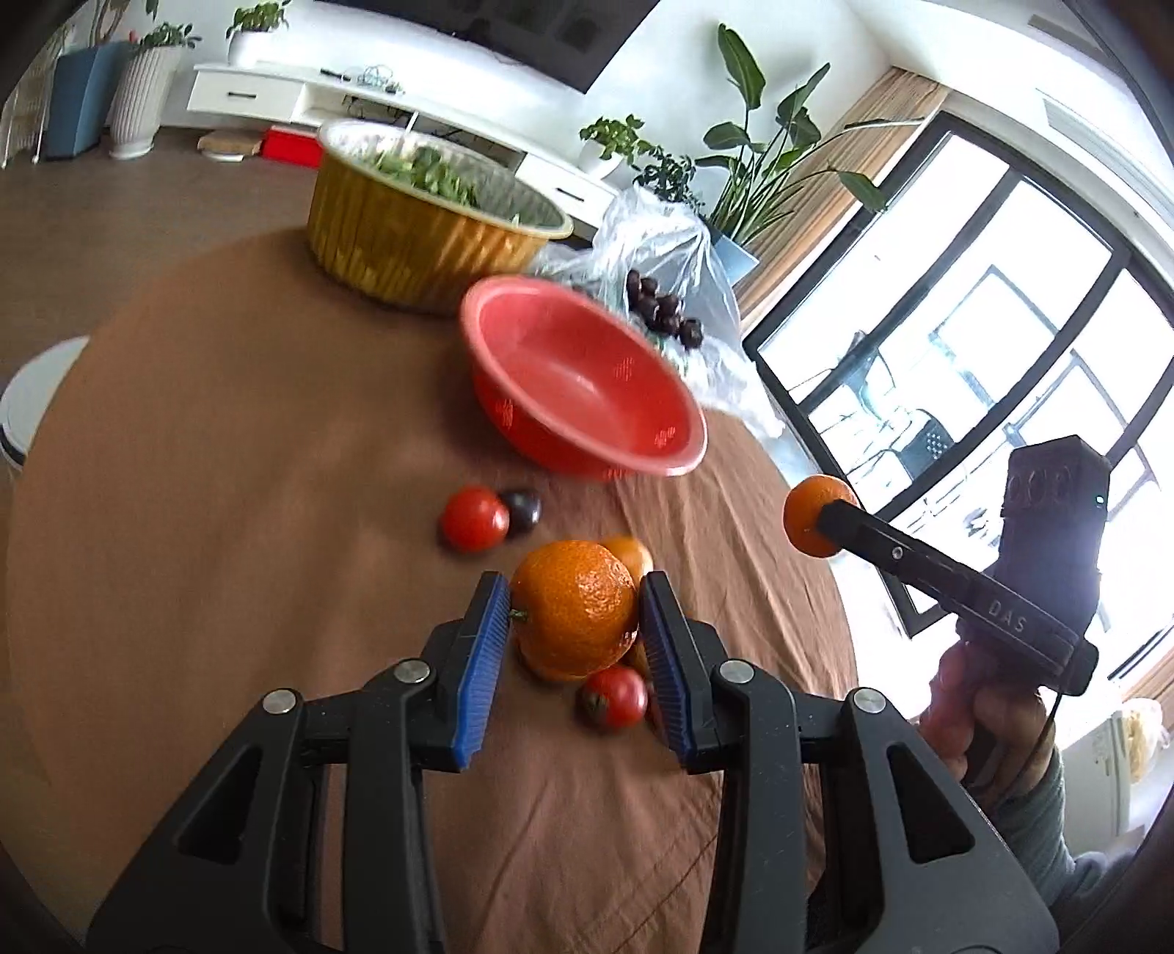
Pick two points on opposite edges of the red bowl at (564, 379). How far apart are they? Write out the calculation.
Physical span ≈ 17.4 cm
Opposite edges: (461, 308), (690, 470)
Span in the image = √((690 - 461)² + (470 - 308)²) = 281 px
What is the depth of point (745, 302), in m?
2.419
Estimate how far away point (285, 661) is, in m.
0.141
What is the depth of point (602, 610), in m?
0.112
